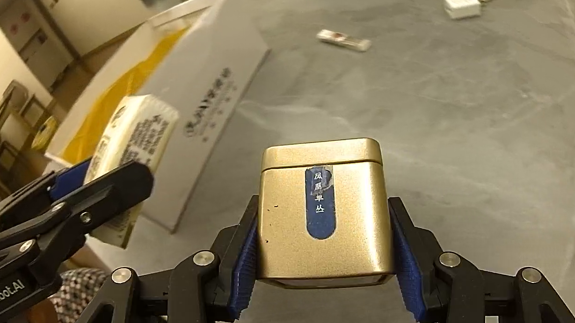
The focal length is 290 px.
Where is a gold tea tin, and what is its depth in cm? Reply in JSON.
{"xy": [323, 207], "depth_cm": 9.4}
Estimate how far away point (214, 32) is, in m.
0.315
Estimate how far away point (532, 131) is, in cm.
21.1
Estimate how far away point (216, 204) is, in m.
0.276
